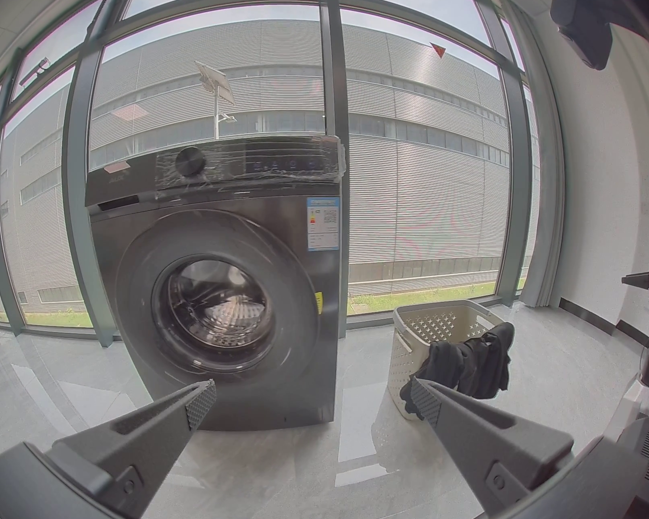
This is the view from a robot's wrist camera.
Find the depth of the surface at (432, 353).
1) 0.474 m
2) 0.839 m
3) 1.487 m
4) 2.634 m
Answer: 1
Measure the straight-line distance from the surface at (280, 285) to the surface at (408, 194).
1) 1.041 m
2) 0.604 m
Answer: 1
Determine the distance from the surface at (444, 299) to the surface at (200, 350).
1) 1.549 m
2) 0.732 m
Answer: 1
Identify whichever of the surface at (408, 194) and the surface at (231, 441) lies farther from the camera.
1) the surface at (408, 194)
2) the surface at (231, 441)
Answer: 1
Depth of the surface at (280, 285) from the viewer?
1) 0.404 m
2) 0.283 m
Answer: 1
Work out whether the surface at (200, 350) or the surface at (444, 299) is the more distant one.
1) the surface at (444, 299)
2) the surface at (200, 350)
Answer: 1
Less than 0.2 m from the camera: is that where the surface at (311, 280) is?
1) Yes
2) No
Answer: 2
